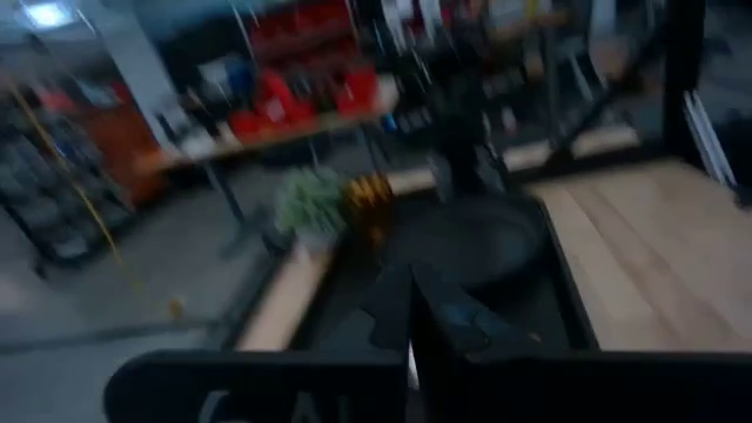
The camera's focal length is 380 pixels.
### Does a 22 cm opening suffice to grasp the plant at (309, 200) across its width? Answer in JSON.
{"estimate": true}

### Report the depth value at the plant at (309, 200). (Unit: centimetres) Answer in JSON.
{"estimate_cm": 64.9}

